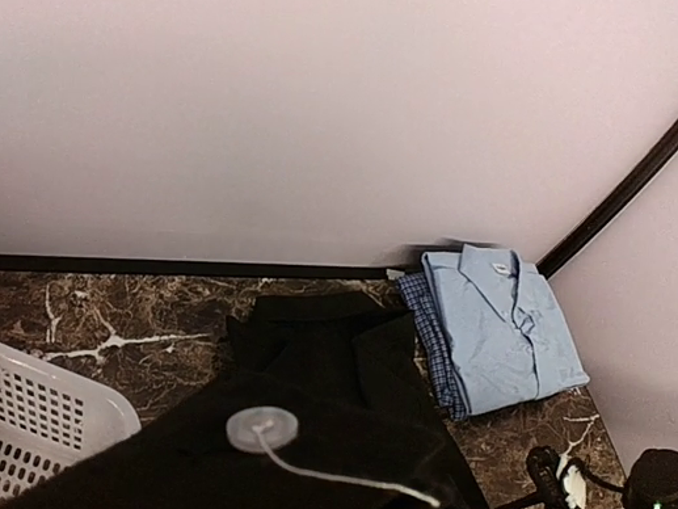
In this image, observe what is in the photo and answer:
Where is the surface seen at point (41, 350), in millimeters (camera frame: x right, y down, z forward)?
(-289, 93, 364)

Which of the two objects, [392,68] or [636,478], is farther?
[392,68]

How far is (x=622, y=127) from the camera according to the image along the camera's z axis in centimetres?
59.7

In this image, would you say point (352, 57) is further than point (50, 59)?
Yes

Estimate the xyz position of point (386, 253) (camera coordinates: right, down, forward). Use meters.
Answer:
(0.070, -0.001, 0.663)

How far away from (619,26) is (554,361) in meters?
0.47

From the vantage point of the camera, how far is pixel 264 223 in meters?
0.53

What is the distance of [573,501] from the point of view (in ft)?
1.12

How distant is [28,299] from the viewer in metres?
0.39

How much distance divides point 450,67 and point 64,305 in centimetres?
46.8

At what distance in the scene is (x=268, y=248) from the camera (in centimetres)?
56.6

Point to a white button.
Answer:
(260,419)

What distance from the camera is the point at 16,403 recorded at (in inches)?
10.91

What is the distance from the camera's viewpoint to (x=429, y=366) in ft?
1.85

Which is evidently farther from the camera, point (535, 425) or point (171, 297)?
point (535, 425)

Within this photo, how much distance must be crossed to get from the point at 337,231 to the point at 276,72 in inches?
9.87

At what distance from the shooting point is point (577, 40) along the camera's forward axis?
0.44 meters

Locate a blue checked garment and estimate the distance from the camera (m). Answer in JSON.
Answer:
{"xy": [428, 333], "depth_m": 0.582}

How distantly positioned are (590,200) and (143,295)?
2.468ft
